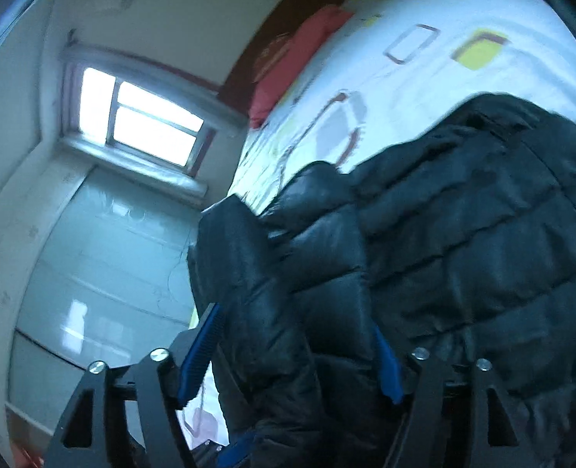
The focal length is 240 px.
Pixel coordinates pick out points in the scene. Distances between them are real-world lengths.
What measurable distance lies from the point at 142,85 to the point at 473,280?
2.348 meters

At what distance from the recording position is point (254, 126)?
1202mm

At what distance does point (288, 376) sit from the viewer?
0.101 meters

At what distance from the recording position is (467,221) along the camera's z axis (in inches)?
5.09

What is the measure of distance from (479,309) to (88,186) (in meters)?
3.028

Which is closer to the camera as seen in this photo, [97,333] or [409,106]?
[409,106]

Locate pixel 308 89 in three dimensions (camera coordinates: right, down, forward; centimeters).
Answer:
(6.3, -45.4, 65.5)

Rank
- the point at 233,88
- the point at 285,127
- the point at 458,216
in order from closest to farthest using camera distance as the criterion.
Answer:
the point at 458,216
the point at 285,127
the point at 233,88

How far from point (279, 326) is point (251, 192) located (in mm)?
675

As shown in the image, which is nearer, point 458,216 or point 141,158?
point 458,216

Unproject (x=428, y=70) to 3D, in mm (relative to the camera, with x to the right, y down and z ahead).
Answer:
(173, -207, 209)

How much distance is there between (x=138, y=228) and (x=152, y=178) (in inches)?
21.76

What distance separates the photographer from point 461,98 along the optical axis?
0.159 meters

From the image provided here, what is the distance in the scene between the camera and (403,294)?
0.158 m

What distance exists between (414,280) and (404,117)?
191 millimetres

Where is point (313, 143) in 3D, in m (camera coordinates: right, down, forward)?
(0.050, -0.178, 0.452)

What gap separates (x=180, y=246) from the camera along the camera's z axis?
7.277ft

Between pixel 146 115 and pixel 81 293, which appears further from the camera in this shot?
pixel 146 115

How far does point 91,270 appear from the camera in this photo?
5.393 feet

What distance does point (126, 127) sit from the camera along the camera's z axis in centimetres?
206.7

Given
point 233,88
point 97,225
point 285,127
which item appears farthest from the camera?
point 97,225

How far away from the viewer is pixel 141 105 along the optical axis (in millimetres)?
1887

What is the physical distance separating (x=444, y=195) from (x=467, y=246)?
0.145 ft
